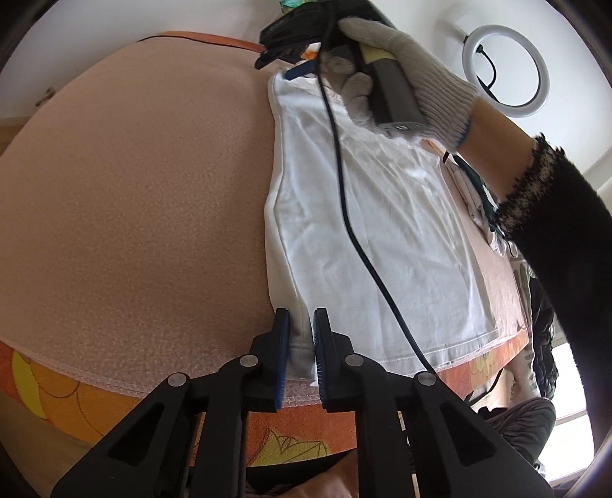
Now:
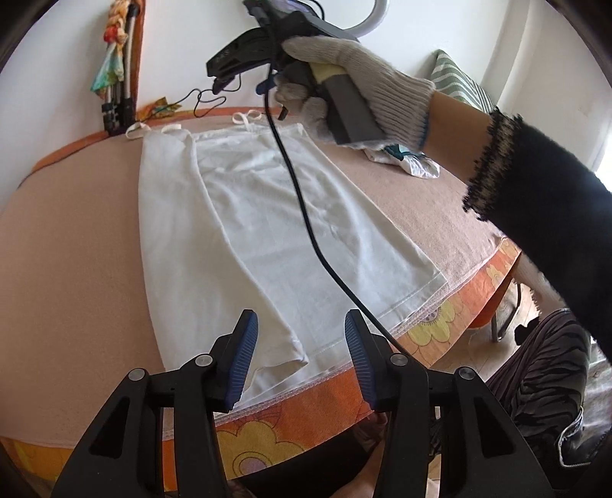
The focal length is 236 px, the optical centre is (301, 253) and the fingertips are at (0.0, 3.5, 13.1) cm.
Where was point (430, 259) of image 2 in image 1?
[494, 317]
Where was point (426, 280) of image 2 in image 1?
[491, 329]
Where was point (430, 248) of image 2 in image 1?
[492, 309]
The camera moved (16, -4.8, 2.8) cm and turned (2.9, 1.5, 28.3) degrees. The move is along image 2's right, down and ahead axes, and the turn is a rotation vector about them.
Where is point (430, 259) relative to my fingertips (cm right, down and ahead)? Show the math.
Same point in image 1: (494, 317)
Lens distortion: too large to triangulate
Depth by eye: about 24.5 cm
Right of the camera: about 15.0 cm
Down from the camera: about 0.7 cm
Offset = (right, down, depth) - fingertips = (15.0, 0.7, 24.5) - (0.0, 3.5, 13.1) = (15.0, -2.8, 11.4) cm
If I closed now, would that point be between the fingertips? no
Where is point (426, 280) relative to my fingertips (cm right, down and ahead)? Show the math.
Same point in image 1: (491, 329)
Lens distortion: too large to triangulate
Depth by eye: about 22.6 cm
Right of the camera: about 13.4 cm
Down from the camera: about 2.9 cm
Offset = (right, down, depth) - fingertips = (13.4, 2.9, 22.6) - (0.0, 3.5, 13.1) = (13.4, -0.6, 9.5) cm
If I closed now, would that point be between the fingertips? no
